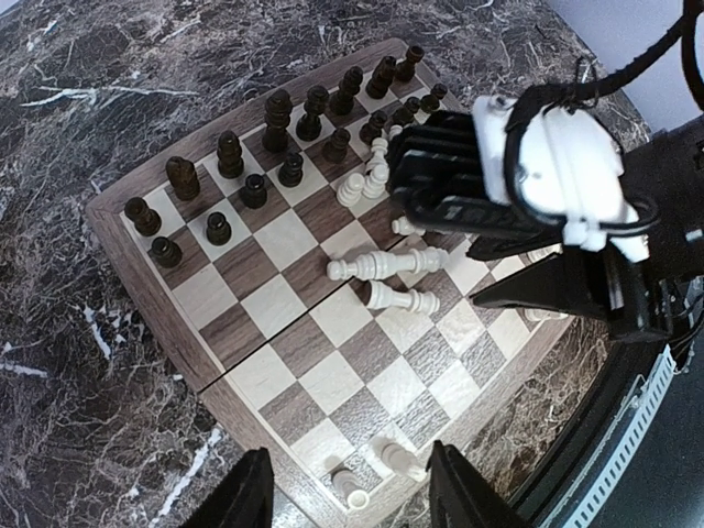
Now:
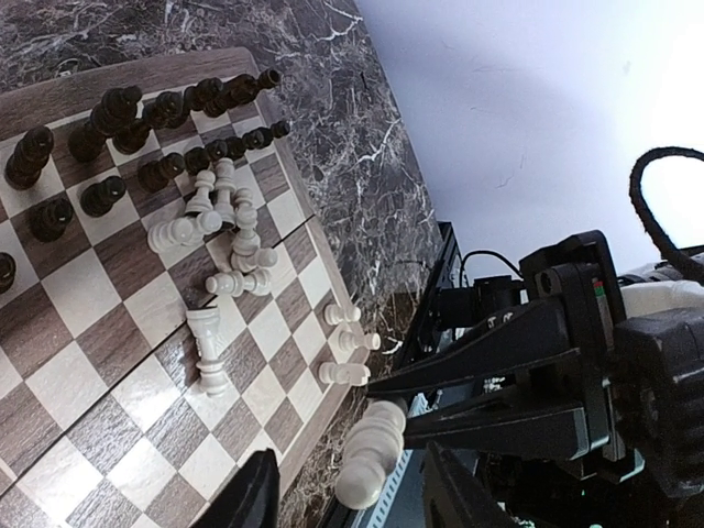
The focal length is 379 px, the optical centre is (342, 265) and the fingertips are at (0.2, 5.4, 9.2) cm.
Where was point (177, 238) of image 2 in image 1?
[353, 188]
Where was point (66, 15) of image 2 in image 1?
[241, 64]
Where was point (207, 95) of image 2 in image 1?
[354, 81]
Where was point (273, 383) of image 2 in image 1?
[470, 316]
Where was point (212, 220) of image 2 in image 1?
[380, 170]
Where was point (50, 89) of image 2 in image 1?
[239, 113]
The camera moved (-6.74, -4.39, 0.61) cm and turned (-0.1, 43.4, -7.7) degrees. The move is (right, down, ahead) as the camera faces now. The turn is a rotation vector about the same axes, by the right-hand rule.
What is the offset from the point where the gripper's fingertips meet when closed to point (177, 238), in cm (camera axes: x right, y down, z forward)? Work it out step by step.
Same point in image 1: (353, 188)
Lens distortion: too large to triangulate
Depth by eye ≈ 16.3 cm
Right of the camera ≈ -7.6 cm
Down from the camera ≈ -1.3 cm
Offset = (right, down, depth) - fingertips = (-7.6, -1.3, 16.3) - (0.2, 5.4, 9.2) = (-7.8, -6.7, 7.1) cm
Between the fingers? no
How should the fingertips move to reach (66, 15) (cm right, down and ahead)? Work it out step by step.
Same point in image 1: (241, 64)
Lens distortion: too large to triangulate
Depth by eye ≈ 14.7 cm
Right of the camera ≈ -16.3 cm
Down from the camera ≈ -14.8 cm
Offset = (right, down, depth) - fingertips = (-16.3, -14.8, 14.7) - (0.2, 5.4, 9.2) = (-16.5, -20.2, 5.5) cm
Between the fingers? no
